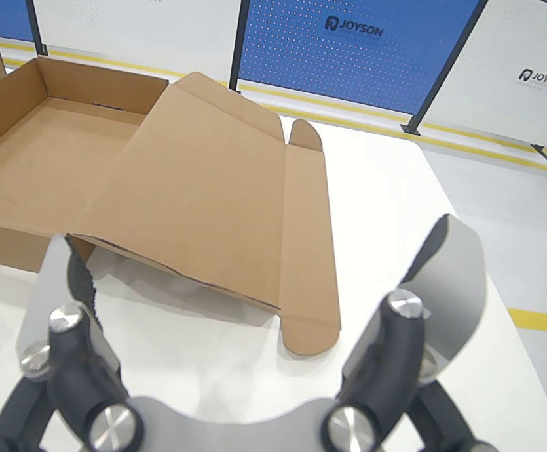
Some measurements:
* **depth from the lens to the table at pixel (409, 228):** 45.1 cm
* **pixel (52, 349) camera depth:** 7.0 cm
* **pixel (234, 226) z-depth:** 33.3 cm
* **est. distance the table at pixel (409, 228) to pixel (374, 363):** 41.1 cm
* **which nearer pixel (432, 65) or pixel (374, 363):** pixel (374, 363)
